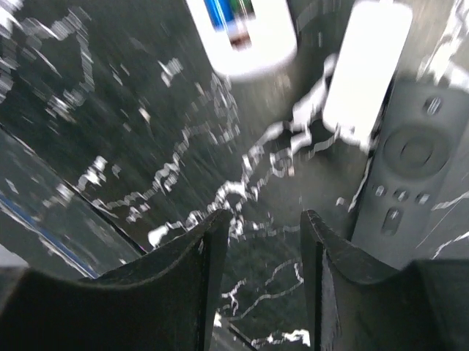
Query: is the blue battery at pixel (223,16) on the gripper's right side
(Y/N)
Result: N
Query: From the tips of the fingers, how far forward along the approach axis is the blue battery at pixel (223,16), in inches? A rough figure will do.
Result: 3
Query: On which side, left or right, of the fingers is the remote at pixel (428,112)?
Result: right
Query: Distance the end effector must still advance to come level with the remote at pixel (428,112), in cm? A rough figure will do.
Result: 4
